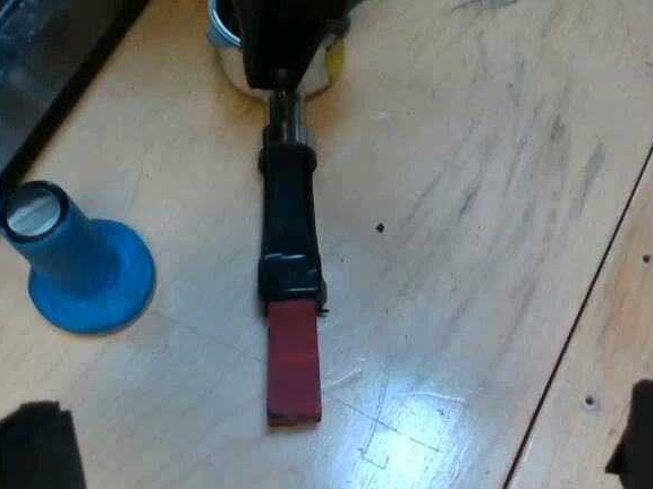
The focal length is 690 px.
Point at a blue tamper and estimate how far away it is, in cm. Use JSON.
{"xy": [75, 266], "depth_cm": 25.5}
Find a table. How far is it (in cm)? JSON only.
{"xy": [506, 226], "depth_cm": 30.9}
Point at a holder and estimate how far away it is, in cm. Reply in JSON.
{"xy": [288, 215], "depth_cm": 28.4}
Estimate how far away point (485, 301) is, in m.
0.298
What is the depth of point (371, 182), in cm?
31.7
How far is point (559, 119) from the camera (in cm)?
32.6
